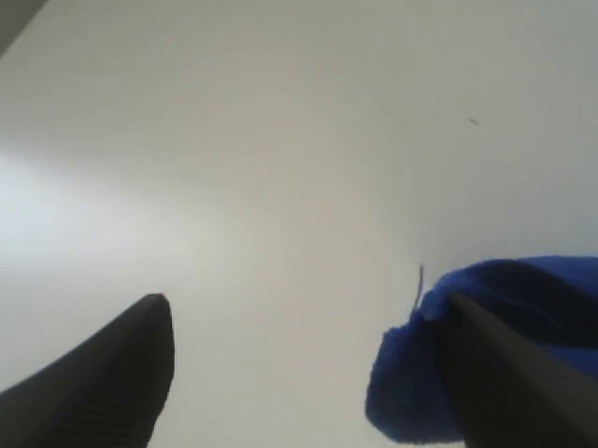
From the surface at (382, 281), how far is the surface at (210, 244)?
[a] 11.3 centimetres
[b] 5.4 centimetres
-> a
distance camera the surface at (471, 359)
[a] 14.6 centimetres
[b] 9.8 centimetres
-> b
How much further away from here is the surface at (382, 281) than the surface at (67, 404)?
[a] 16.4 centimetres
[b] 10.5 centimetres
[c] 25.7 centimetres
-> a
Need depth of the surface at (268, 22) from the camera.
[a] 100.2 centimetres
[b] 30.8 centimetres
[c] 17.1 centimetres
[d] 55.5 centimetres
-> b
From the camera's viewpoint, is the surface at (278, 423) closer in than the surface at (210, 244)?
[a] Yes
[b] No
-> a
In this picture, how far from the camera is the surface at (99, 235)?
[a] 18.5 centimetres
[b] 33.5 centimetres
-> b
